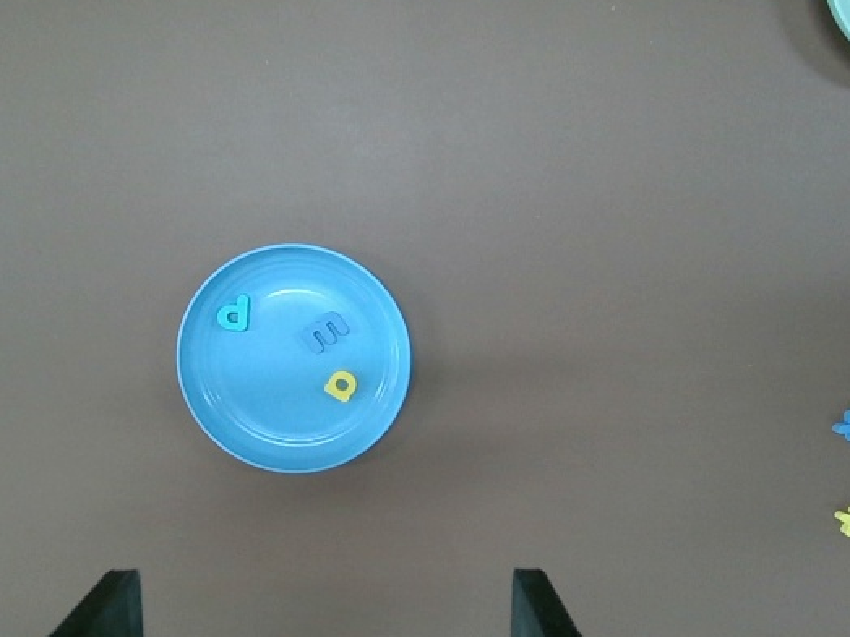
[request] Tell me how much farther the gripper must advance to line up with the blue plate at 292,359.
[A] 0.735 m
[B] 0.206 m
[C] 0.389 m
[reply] [C] 0.389 m
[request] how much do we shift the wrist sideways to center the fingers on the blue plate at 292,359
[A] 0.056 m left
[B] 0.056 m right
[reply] [A] 0.056 m left
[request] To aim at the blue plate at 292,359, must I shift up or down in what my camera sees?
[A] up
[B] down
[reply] [A] up
